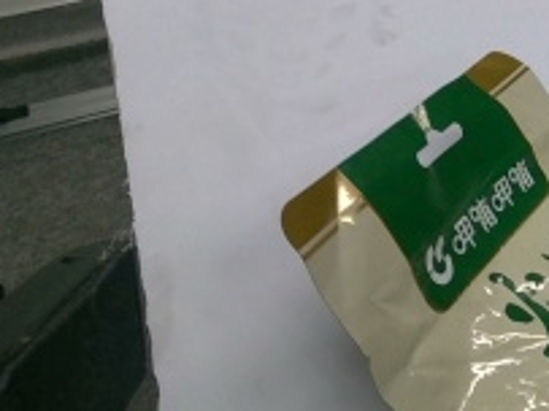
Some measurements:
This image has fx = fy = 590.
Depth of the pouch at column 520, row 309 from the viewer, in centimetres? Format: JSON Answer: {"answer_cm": 16.9}
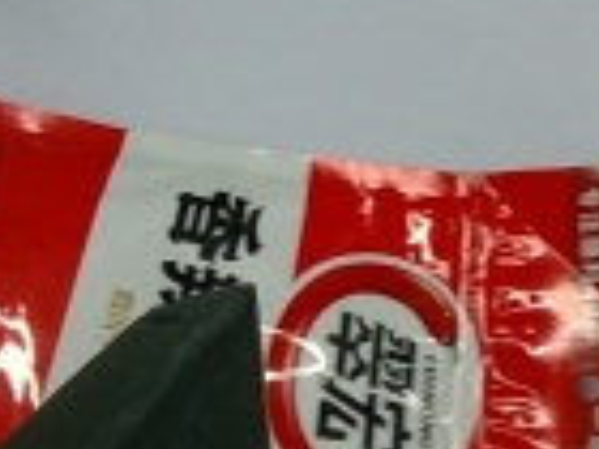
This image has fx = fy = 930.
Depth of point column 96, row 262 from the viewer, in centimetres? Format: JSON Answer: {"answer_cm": 28.4}
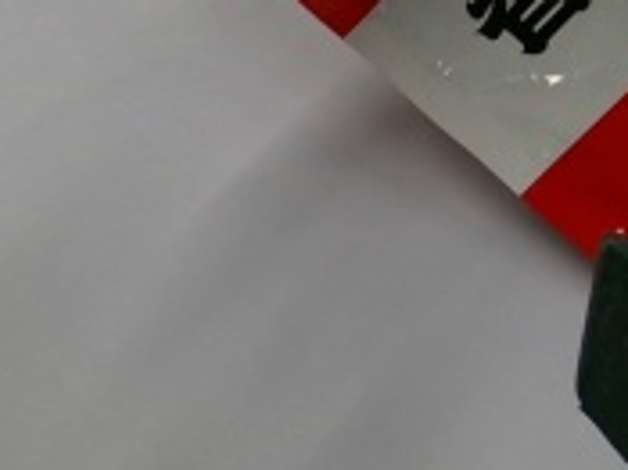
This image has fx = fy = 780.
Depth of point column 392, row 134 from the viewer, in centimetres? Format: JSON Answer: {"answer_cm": 22.8}
